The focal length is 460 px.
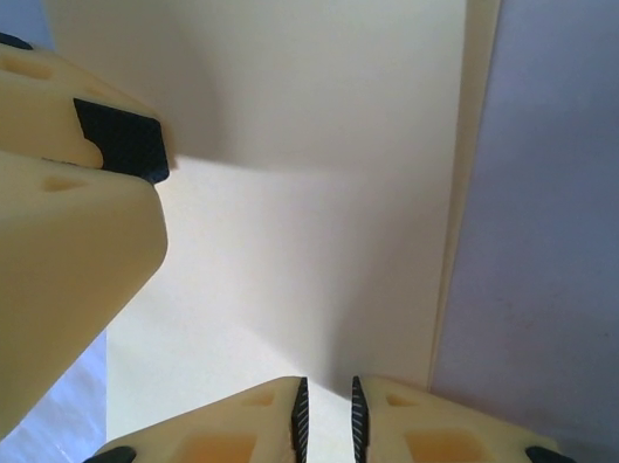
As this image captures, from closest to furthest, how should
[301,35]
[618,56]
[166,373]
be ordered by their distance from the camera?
[618,56]
[301,35]
[166,373]

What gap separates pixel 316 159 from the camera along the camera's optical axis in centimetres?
8.3

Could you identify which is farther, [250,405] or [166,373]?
[166,373]

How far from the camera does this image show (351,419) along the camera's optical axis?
9.7cm

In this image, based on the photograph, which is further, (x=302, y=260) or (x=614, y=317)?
(x=302, y=260)

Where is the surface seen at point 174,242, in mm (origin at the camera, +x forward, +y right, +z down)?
(115, -33, 3)

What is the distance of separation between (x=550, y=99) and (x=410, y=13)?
0.023 metres

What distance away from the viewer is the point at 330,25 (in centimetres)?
7.4

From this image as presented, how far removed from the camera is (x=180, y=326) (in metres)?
0.124

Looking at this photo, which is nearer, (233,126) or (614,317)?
(614,317)

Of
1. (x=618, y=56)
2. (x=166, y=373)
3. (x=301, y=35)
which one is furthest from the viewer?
(x=166, y=373)

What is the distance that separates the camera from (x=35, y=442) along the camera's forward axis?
0.227 metres

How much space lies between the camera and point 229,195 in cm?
9.9

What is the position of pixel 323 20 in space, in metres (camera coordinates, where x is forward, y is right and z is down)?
(0.074, 0.002, -0.034)

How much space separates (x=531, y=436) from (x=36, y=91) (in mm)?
101

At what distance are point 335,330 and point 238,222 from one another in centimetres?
3.1

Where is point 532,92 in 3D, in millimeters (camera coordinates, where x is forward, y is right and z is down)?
(60, 30, -19)

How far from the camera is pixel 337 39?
7.4 centimetres

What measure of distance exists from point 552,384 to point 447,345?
17 mm

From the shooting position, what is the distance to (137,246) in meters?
0.071

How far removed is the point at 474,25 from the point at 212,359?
9.8cm

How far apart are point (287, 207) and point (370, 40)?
3.5 centimetres

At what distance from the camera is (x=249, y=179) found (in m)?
0.094
